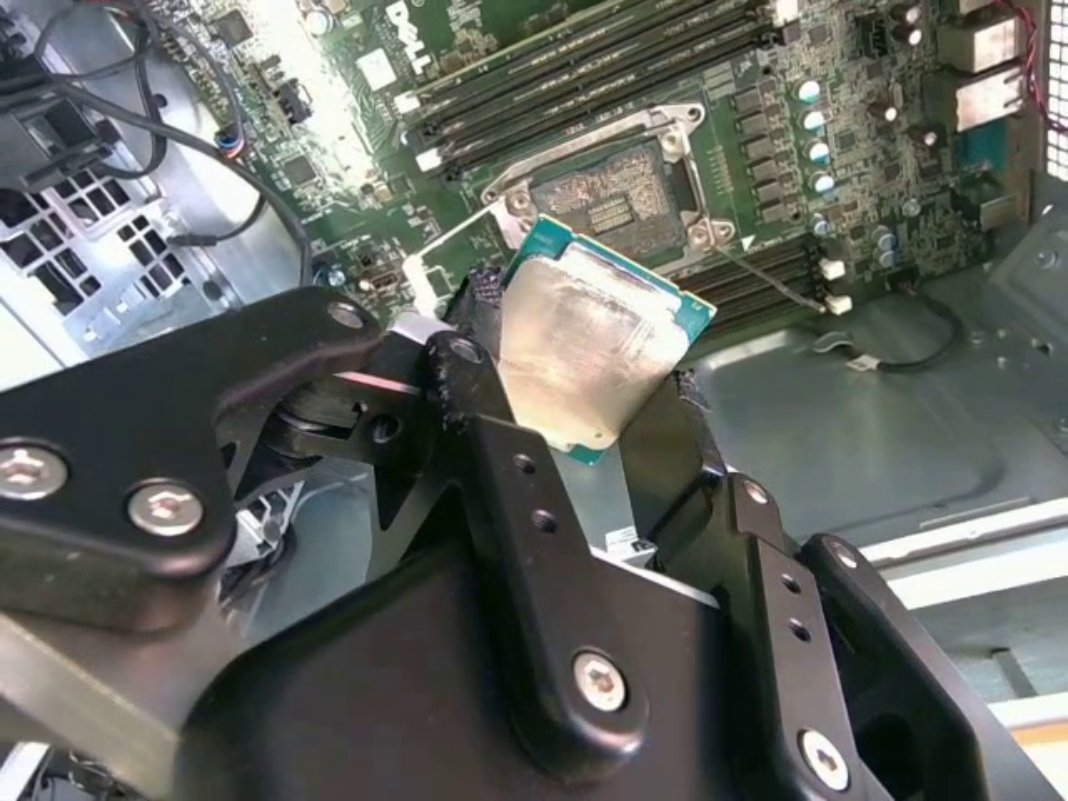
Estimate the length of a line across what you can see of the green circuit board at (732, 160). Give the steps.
True size ~ 32.4 cm
Edges: (249, 160), (1002, 160)
Size in pixels = 1002 - 249 = 753 px
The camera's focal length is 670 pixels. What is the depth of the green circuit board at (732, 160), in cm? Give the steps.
Depth = focal length * true size / size in pixels = 670 * 32.4 / 753 = 28.8 cm
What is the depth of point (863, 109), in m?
0.275
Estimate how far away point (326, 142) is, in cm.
28.8
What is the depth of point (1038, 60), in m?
0.235
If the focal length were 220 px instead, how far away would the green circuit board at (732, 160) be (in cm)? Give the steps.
Depth = focal length * true size / size in pixels = 220 * 32.4 / 753 = 9.5 cm
